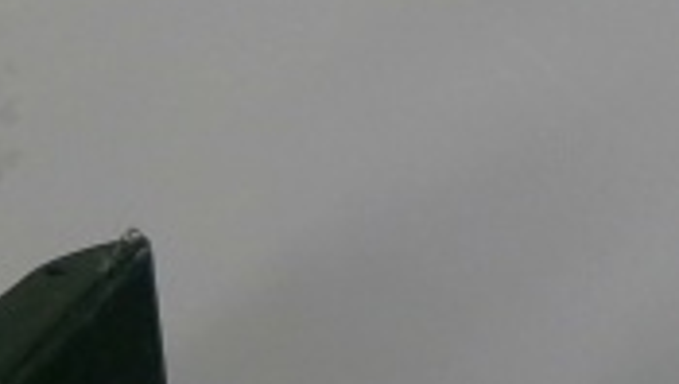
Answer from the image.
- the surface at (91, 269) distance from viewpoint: 9.0 centimeters
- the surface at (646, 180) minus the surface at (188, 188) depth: -4.2 centimeters
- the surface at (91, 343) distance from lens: 8.3 centimeters
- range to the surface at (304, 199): 21.2 centimeters
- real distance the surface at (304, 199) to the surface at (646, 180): 8.2 centimeters
